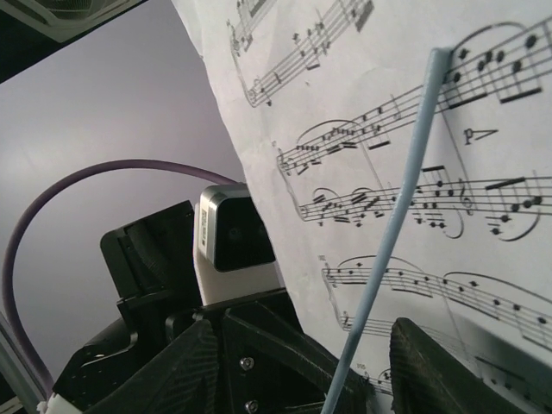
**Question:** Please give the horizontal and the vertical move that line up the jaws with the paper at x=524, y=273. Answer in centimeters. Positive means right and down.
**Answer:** +4.3, -2.9

